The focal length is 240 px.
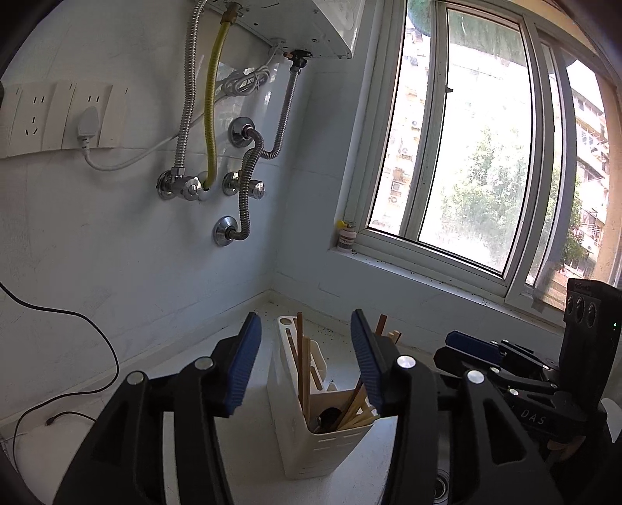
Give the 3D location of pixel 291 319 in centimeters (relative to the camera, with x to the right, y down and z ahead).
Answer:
(-2.5, 9.1, 36.9)

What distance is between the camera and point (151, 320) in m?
0.366

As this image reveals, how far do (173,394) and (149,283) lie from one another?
1.182ft

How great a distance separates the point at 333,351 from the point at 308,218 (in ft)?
1.136

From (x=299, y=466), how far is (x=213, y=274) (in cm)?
40.3

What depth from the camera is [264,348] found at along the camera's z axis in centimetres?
52.5

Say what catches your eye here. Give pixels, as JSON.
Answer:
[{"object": "heater", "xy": [311, 27]}]

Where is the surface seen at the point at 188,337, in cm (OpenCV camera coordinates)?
(-26.0, 16.7, 45.8)

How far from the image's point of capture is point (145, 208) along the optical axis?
296 millimetres

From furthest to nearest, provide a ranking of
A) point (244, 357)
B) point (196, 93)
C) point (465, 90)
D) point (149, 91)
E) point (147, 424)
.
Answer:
point (465, 90) → point (196, 93) → point (149, 91) → point (244, 357) → point (147, 424)

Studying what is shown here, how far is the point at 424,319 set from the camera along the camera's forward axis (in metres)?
0.535

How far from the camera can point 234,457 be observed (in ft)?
0.842

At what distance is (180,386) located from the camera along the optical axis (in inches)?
2.55

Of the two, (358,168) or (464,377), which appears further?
(358,168)

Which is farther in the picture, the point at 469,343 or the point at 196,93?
the point at 196,93

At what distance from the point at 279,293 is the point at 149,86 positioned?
0.632 meters

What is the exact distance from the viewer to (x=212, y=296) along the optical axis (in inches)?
19.98

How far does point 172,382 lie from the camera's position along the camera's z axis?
7.1cm
